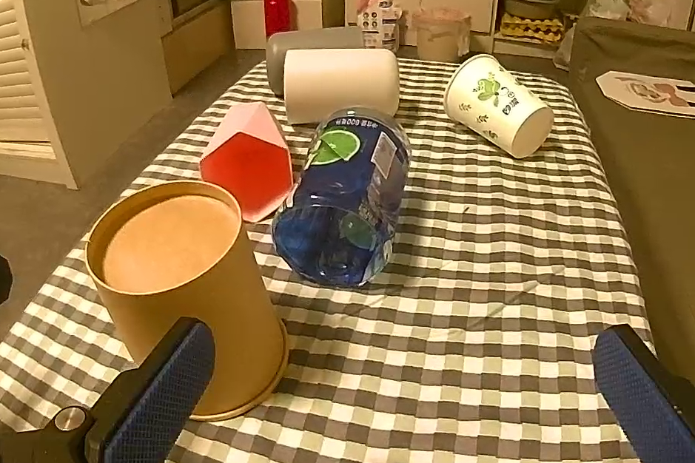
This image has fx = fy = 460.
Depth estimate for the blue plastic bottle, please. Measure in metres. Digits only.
0.237
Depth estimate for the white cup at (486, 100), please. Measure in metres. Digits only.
0.377
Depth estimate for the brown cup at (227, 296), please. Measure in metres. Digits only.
0.167
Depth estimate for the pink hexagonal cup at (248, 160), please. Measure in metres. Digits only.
0.287
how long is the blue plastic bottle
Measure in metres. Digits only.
0.116
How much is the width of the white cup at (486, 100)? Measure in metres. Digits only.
0.056
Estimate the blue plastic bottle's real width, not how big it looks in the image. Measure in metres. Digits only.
0.058
